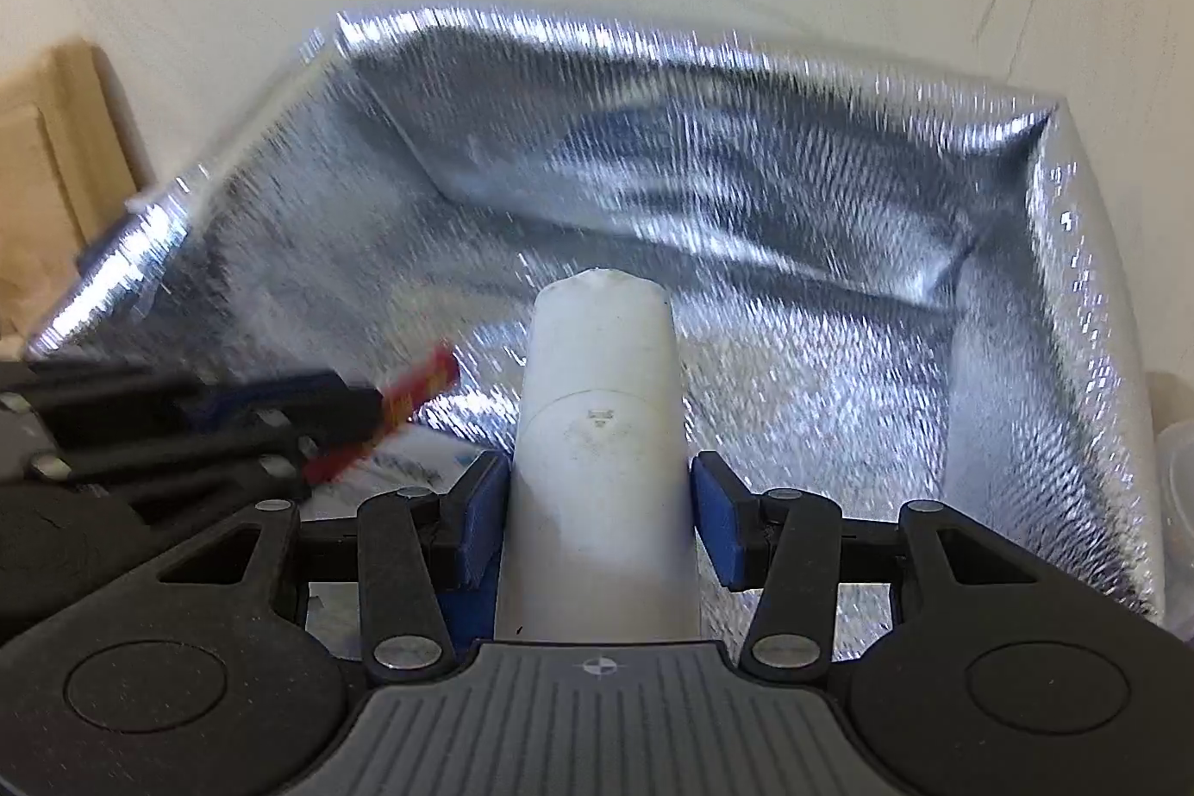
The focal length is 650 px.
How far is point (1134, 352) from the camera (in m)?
0.123
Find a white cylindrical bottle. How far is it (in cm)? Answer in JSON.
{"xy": [598, 455], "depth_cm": 12.2}
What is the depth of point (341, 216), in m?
0.253
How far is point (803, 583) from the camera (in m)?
0.069
